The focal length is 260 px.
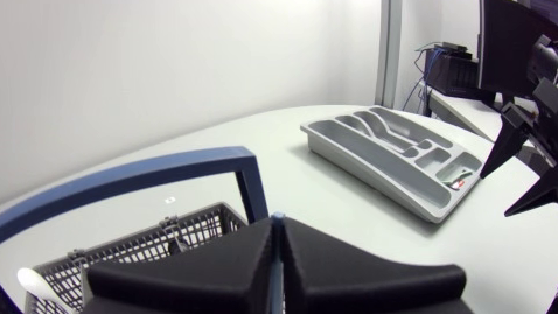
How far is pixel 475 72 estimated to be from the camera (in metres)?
0.99

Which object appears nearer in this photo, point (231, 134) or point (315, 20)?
point (231, 134)

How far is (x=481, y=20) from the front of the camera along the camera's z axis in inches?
29.03

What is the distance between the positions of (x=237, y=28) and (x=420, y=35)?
134.7cm

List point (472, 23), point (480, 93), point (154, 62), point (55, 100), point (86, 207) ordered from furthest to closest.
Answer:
point (472, 23), point (480, 93), point (154, 62), point (55, 100), point (86, 207)

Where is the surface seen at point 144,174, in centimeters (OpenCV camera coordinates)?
(-6.1, 0.8, 10.9)

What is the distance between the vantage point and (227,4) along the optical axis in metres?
0.64

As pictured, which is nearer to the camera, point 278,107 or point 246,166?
point 246,166

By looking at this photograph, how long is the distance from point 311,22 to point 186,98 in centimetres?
51.5

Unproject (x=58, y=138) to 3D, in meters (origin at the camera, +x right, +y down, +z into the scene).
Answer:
(-0.539, -0.046, 0.482)

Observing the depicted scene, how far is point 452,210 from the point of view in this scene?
392mm

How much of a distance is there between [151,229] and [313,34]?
866mm

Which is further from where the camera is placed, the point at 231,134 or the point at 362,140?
the point at 231,134

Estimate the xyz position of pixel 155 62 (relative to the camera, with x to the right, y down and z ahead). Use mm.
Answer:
(-312, -240, 589)

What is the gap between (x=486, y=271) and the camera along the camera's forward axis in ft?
0.88

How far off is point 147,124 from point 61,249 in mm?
407

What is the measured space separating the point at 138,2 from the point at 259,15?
0.36 meters

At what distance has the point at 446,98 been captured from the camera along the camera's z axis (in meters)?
1.04

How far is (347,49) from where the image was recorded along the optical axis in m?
1.02

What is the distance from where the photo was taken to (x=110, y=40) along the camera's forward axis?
0.49 metres

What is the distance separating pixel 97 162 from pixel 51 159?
0.13 metres

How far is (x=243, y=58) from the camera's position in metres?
0.75

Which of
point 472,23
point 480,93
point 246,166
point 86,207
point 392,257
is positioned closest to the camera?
point 246,166
